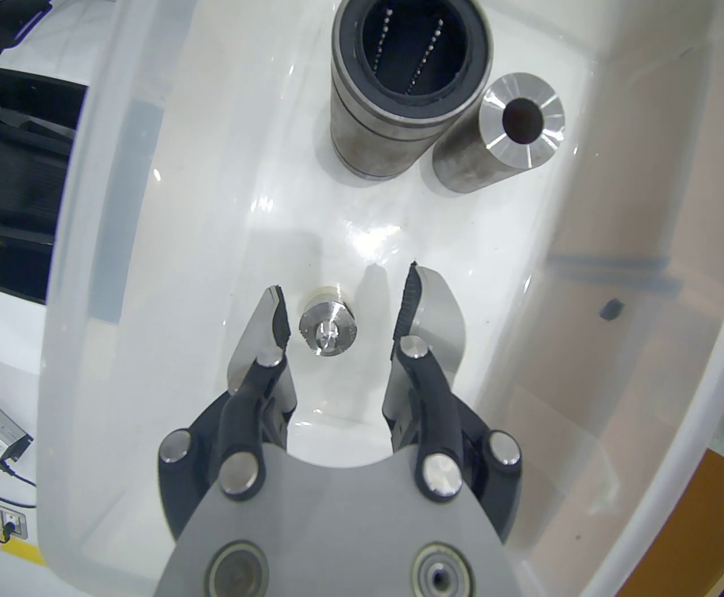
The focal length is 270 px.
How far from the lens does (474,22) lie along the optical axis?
78 millimetres

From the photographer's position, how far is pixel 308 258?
0.155 metres

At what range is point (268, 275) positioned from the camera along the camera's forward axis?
15.4 centimetres

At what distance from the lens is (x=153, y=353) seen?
0.155 metres

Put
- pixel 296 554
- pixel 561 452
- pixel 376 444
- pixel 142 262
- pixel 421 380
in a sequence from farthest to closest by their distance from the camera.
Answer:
pixel 376 444 → pixel 142 262 → pixel 561 452 → pixel 421 380 → pixel 296 554

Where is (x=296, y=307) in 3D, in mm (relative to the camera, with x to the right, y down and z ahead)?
(-34, 12, 159)

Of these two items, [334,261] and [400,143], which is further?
[334,261]

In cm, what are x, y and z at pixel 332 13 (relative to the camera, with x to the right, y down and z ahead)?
(-1.1, -14.7, 13.6)

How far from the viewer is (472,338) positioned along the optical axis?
0.171 meters

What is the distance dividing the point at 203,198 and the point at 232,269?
4.1cm

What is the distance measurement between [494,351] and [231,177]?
0.189m

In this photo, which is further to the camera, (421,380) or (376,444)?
(376,444)

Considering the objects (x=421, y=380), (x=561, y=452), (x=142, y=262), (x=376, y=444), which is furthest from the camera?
(x=376, y=444)

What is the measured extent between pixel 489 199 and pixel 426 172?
0.042 meters

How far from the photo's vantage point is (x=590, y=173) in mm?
143

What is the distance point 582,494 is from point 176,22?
0.296 meters

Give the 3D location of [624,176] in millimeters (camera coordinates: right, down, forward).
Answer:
(135, -55, 123)

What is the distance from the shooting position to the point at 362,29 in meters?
0.080

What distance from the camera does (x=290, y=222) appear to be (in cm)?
15.1

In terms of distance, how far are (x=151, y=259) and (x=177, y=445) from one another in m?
0.118

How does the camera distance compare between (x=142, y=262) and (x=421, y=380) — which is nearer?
(x=421, y=380)

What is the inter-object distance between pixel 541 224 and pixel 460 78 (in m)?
0.118

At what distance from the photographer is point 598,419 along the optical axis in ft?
0.351
